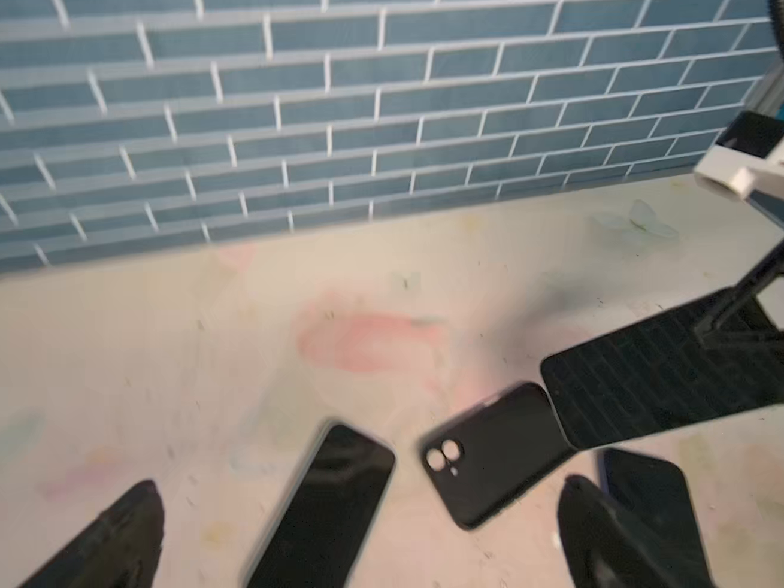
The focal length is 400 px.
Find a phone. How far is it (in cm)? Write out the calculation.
Pixel: (314, 544)
Opposite edges: (288, 501), (364, 539)
Size in pixels = sqrt((364 - 288)^2 + (539 - 501)^2) = 85 px
Physical size: about 6.9 cm
Distance = focal length * physical size / size in pixels = 400 * 6.9 / 85 = 32.5 cm
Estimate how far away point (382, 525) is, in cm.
34.2
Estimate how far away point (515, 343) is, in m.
0.464
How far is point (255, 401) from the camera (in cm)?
40.8
